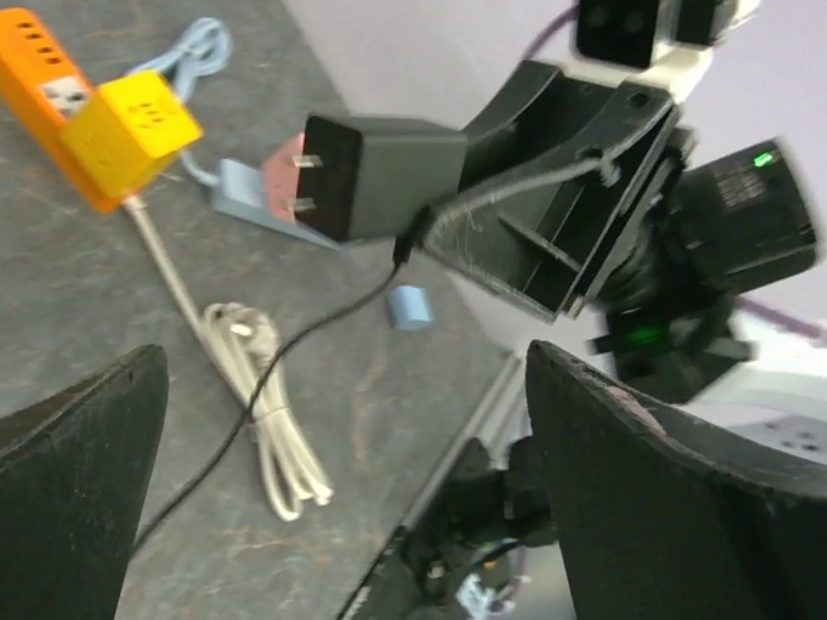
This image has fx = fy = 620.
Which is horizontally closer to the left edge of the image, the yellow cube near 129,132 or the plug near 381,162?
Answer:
The yellow cube
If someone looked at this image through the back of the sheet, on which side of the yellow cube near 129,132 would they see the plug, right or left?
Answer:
Left
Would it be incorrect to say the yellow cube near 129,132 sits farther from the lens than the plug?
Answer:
No
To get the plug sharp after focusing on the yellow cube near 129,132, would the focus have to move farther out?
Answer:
No
